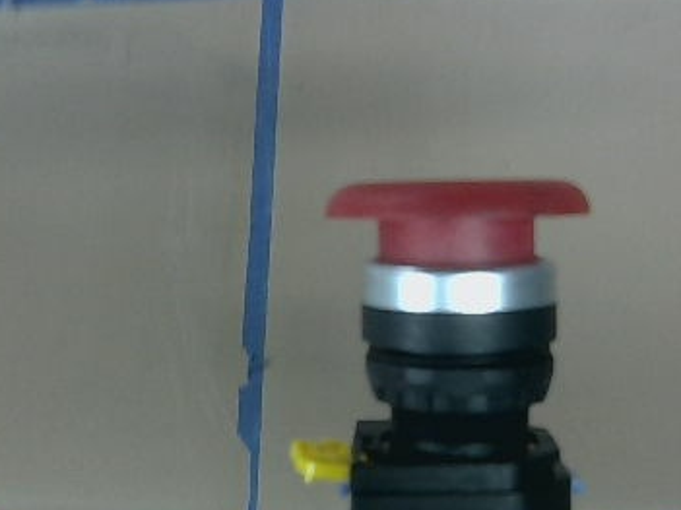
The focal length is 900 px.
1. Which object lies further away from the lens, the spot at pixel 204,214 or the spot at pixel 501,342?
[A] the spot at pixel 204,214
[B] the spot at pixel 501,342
A
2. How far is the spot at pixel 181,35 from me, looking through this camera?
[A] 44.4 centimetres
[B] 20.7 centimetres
A
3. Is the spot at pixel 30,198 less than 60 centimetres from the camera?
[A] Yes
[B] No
A
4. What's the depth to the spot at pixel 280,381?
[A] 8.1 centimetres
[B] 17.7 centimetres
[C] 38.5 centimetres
C
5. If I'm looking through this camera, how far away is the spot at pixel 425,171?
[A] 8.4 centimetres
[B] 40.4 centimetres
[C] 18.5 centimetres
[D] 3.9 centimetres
B
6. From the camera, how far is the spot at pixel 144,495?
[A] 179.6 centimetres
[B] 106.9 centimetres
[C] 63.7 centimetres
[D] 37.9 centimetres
D
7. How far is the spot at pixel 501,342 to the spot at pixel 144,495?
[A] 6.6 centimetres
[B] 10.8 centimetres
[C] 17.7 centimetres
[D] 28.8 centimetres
D
